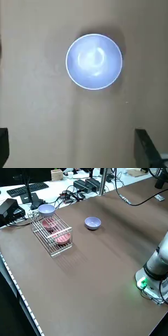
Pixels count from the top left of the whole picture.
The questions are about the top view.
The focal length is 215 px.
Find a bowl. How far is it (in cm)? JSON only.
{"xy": [94, 62], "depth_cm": 55.4}
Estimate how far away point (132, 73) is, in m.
0.57
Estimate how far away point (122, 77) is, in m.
0.57
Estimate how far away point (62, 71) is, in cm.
57.3
